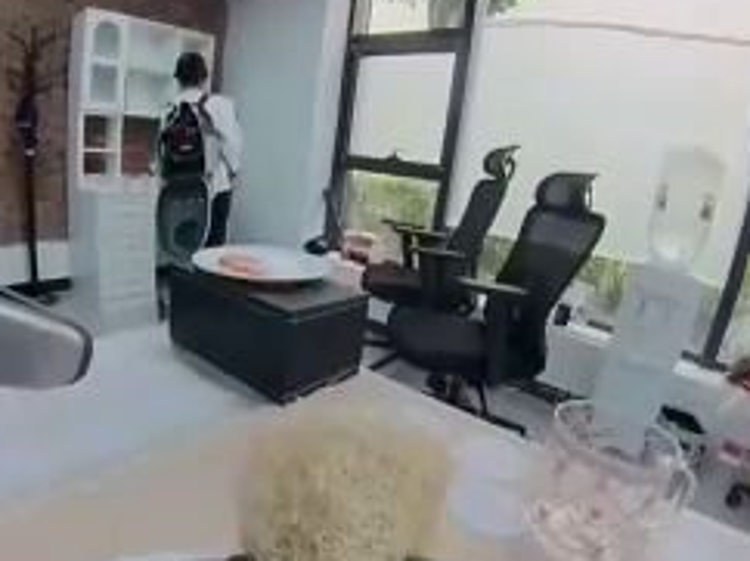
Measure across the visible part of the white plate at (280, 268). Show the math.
Actual size ≈ 14.0 cm
Edge pixels: (196, 265), (326, 265)
Apparent size = 326 - 196 = 130 px
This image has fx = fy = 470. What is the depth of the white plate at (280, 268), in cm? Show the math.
Depth = focal length × actual size / apparent size = 470 × 14.0 / 130 = 50.6 cm
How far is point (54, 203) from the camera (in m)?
2.716
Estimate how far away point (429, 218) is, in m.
2.851
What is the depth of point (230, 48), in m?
3.227
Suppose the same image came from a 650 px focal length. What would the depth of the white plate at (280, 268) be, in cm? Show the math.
Depth = focal length × actual size / apparent size = 650 × 14.0 / 130 = 70.0 cm
